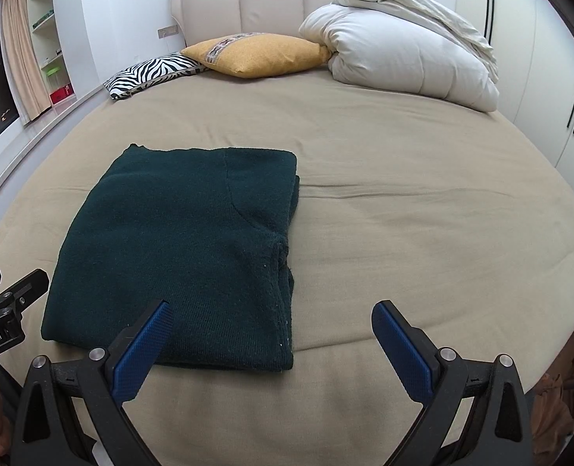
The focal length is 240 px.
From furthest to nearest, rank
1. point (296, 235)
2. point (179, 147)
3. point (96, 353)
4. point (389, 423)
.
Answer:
point (179, 147) > point (296, 235) > point (389, 423) > point (96, 353)

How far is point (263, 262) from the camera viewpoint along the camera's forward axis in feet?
0.559

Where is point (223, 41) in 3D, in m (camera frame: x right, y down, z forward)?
(-0.187, -0.598, 0.555)

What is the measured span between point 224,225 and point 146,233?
73mm

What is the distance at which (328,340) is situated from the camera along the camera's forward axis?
167 millimetres

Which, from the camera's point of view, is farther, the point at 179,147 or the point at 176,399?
the point at 179,147

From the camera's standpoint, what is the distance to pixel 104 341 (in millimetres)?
126

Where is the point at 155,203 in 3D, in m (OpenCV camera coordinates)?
(-0.131, -0.030, 0.215)

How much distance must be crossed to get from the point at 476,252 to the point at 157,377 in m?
0.343

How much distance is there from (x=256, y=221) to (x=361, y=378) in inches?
5.92

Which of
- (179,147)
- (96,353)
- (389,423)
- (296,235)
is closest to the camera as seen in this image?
(96,353)

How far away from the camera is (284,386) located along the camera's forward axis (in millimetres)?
145

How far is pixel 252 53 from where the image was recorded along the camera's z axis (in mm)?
506

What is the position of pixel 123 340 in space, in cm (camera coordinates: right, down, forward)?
(-6.2, 4.1, 7.0)

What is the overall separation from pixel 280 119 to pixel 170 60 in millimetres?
581

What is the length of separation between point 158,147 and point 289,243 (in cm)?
27.5

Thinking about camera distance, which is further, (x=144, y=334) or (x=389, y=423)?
(x=389, y=423)

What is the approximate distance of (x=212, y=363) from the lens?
0.138 metres

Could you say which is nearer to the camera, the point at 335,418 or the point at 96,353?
the point at 96,353

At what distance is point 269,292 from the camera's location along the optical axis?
159mm

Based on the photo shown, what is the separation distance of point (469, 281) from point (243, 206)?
0.246 metres

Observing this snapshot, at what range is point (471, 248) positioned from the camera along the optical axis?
0.223m

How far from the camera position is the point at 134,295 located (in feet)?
0.495
